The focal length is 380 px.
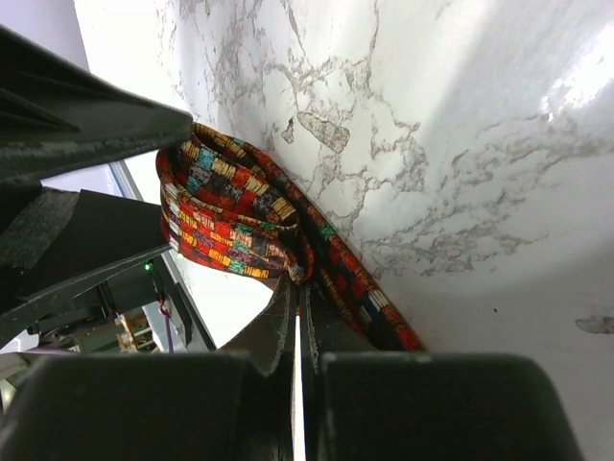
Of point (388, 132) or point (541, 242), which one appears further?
point (388, 132)

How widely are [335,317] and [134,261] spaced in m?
0.108

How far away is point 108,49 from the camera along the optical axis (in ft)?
1.176

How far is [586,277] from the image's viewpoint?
0.068 m

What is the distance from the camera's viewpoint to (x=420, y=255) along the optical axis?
0.332 ft

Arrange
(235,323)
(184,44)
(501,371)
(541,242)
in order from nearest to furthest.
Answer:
(501,371), (541,242), (184,44), (235,323)

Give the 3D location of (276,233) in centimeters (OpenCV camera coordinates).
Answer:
(-1.0, 0.1, 13.2)

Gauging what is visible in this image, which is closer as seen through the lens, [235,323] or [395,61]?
[395,61]

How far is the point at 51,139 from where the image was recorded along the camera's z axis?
11.4cm

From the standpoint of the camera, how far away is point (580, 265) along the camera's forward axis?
0.068 metres

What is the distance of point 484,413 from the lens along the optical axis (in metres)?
0.031

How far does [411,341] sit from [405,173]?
0.165 feet

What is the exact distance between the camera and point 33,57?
0.124 meters

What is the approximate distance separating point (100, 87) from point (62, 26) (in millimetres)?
495

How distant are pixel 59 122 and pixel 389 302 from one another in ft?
0.391

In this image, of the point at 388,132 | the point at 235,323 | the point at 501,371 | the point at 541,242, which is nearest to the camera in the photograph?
the point at 501,371

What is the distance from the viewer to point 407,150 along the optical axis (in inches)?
3.69

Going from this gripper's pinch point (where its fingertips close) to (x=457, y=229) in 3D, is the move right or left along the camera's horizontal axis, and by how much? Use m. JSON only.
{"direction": "right", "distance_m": 0.038}

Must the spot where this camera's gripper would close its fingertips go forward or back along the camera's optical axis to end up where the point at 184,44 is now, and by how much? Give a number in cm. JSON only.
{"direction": "forward", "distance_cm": 4.6}

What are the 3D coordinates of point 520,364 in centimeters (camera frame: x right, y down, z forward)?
(2.0, 1.2, 3.4)

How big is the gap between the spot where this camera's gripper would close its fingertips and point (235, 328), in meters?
0.155

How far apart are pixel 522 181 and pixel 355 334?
1.89 inches

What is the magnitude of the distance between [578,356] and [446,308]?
3.1 centimetres

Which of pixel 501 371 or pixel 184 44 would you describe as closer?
pixel 501 371

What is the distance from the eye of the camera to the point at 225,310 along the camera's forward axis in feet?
0.962

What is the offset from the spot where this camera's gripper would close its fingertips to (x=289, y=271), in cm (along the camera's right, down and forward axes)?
(-0.4, -0.7, -1.7)

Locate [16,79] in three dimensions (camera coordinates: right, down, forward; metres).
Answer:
(-0.098, -0.052, 0.126)
